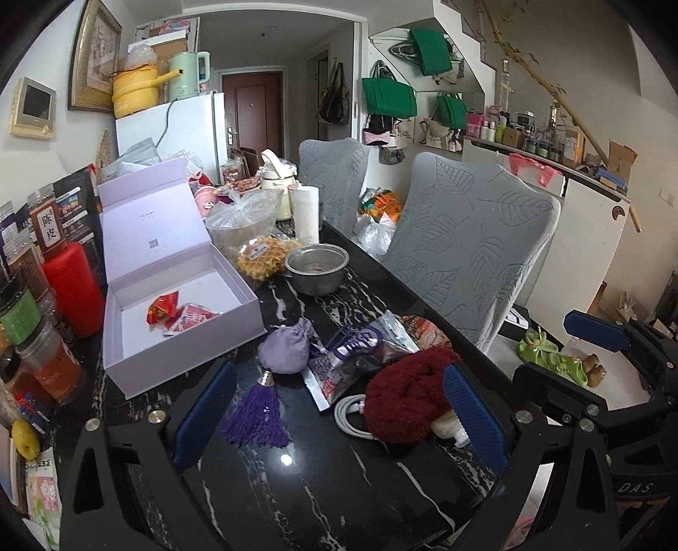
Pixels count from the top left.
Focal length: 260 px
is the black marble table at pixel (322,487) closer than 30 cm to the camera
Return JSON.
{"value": true}
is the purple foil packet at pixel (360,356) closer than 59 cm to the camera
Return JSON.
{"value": true}
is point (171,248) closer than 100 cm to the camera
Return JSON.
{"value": true}
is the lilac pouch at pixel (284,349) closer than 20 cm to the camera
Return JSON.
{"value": false}
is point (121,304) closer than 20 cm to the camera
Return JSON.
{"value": false}
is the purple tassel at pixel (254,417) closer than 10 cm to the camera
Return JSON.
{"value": false}
